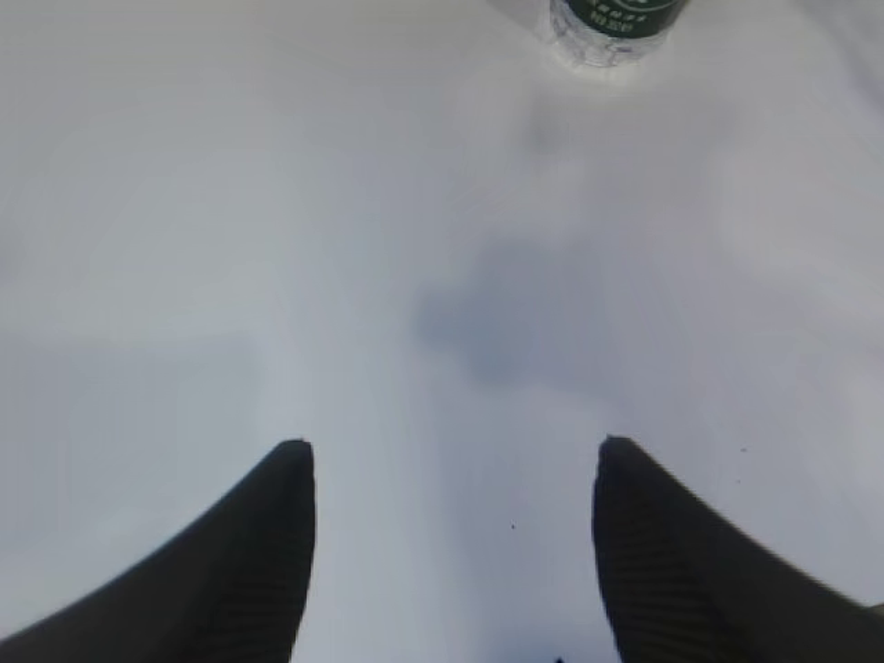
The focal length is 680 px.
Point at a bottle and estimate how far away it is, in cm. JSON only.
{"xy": [602, 33], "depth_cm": 30.3}
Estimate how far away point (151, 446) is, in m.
0.28
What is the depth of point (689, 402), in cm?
29.8
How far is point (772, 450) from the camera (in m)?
0.30
